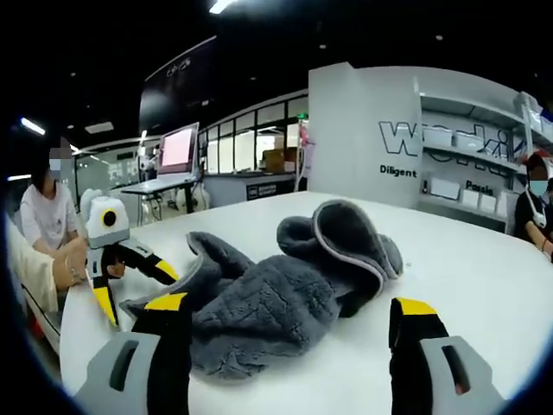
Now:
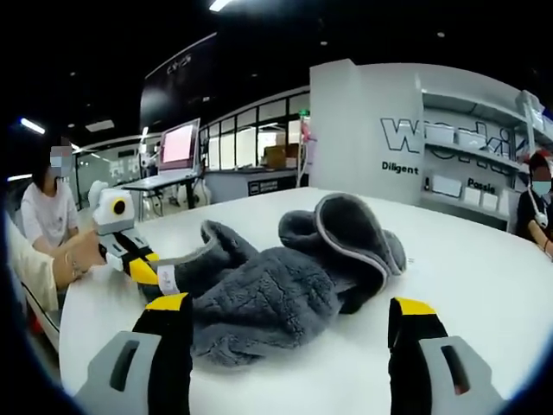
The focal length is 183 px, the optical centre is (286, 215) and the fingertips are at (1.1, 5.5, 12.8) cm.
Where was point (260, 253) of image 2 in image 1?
[257, 264]
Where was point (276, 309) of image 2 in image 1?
[280, 321]
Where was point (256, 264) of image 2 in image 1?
[254, 275]
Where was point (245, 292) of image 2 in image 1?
[246, 305]
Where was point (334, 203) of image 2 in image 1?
[332, 210]
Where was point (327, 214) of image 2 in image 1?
[325, 221]
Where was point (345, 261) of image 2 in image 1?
[342, 266]
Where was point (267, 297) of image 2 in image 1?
[269, 309]
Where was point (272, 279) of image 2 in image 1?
[273, 290]
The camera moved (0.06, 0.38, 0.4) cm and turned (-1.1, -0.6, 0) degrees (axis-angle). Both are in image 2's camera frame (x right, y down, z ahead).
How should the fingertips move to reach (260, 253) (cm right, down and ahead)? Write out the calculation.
Same point in image 1: (257, 264)
Lens distortion: small
Corrected for the turn = (257, 264) rotated by (1.1, 0.6, 0) degrees = (259, 260)
Disparity in y = 260 - 253 = 7 px, too small to triangulate
Estimated depth ≈ 17.5 cm
Right of the camera = (x - centre x) · depth / focal length = (260 - 286) · 17.5 / 183 = -2.5 cm
Down from the camera = (y - centre y) · depth / focal length = (253 - 215) · 17.5 / 183 = 3.6 cm
From the fingertips = (right, down, depth) - fingertips = (-2.5, 3.6, 17.5) - (1.1, 5.5, 12.8) = (-3.6, -1.9, 4.7) cm
Between the fingers? no
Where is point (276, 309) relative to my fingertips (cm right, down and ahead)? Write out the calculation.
Same point in image 1: (280, 321)
Lens distortion: too large to triangulate
Estimated depth ≈ 13.6 cm
Right of the camera ≈ -0.9 cm
Down from the camera ≈ 7.7 cm
From the fingertips = (right, down, depth) - fingertips = (-0.9, 7.7, 13.6) - (1.1, 5.5, 12.8) = (-2.0, 2.2, 0.8) cm
Between the fingers? no
